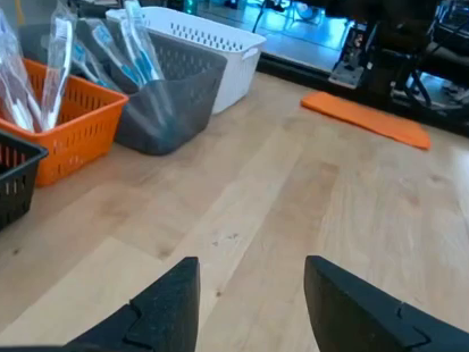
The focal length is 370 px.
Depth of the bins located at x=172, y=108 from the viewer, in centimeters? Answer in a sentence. The bins located at x=172, y=108 sits about 34.9 cm away.
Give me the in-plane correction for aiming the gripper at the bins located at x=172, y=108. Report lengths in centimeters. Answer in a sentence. You'd go 5.2 cm left and 2.2 cm up.
